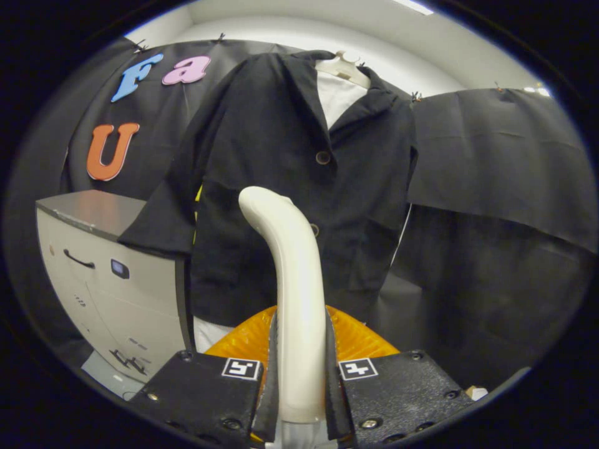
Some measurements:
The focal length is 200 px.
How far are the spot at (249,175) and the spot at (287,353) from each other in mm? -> Approximately 238 mm.
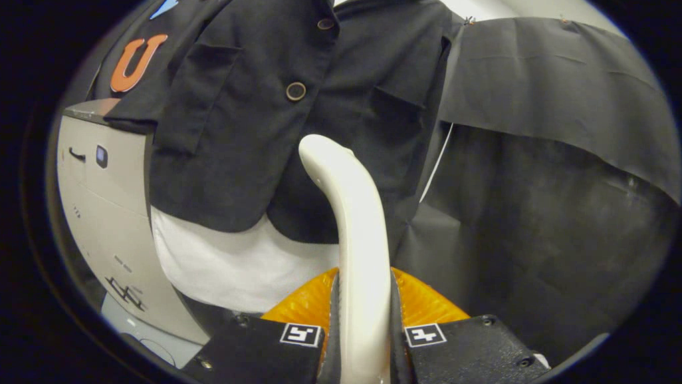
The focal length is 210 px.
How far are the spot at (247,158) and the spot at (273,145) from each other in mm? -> Approximately 34 mm.
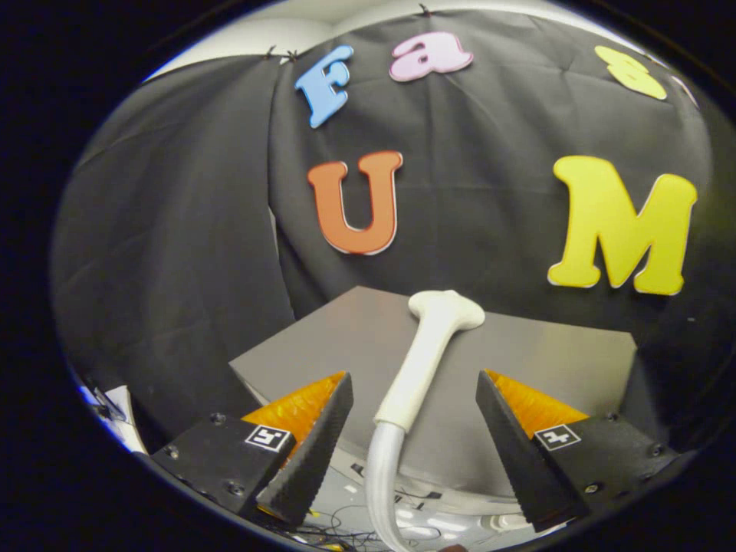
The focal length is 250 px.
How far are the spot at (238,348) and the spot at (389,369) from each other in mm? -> Approximately 620 mm.
